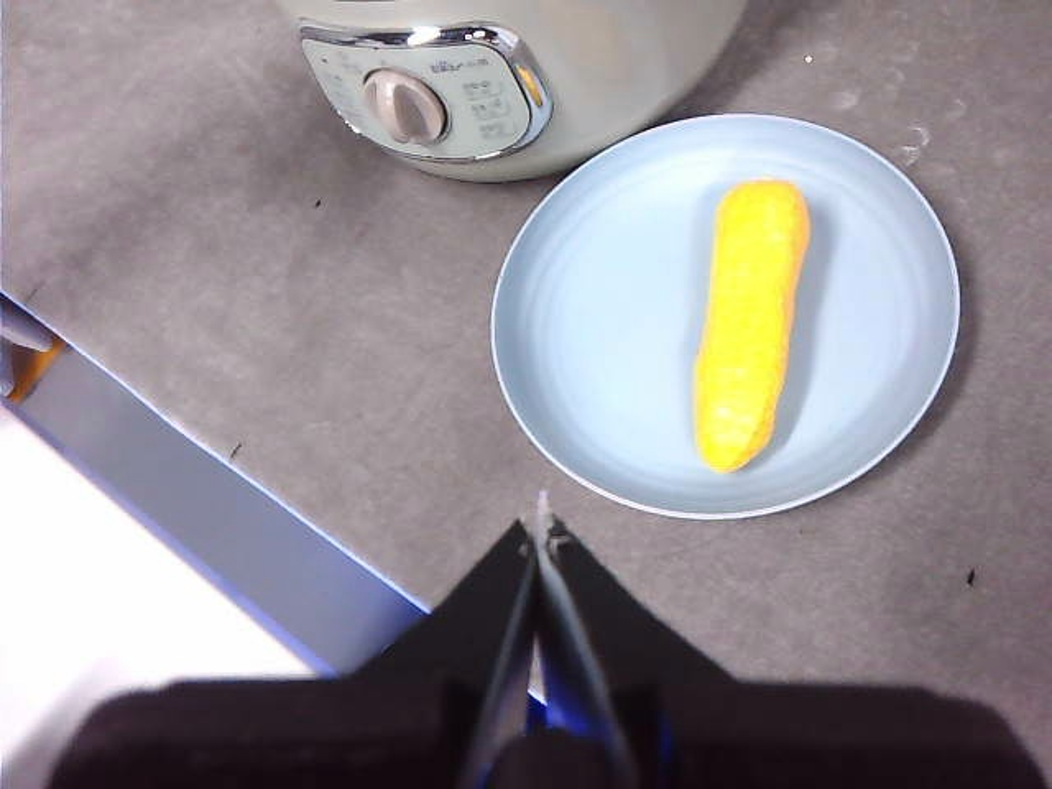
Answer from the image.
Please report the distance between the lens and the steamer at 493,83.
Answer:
Somewhere near 12.4 in.
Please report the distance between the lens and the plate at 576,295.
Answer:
Somewhere near 14.4 in.
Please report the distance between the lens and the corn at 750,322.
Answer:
Somewhere near 11.9 in.
